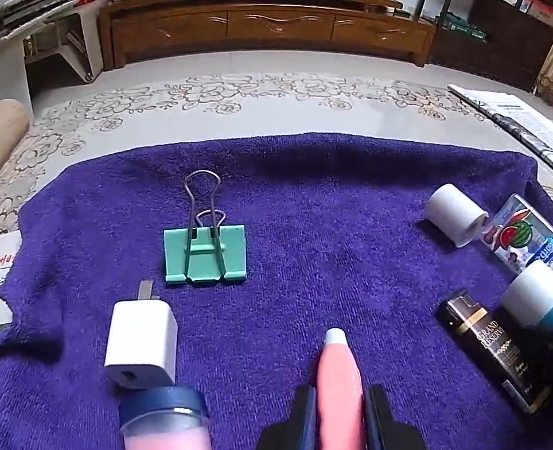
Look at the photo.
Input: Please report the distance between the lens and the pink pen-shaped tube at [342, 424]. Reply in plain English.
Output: 98 mm from the camera.
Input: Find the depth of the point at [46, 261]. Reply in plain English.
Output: It's 153 mm away.
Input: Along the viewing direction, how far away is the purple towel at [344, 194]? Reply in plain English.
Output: Close to 228 mm.
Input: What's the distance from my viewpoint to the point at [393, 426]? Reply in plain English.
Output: The depth is 80 mm.
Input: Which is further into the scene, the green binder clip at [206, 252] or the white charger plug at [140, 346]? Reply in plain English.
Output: I'd go with the green binder clip.
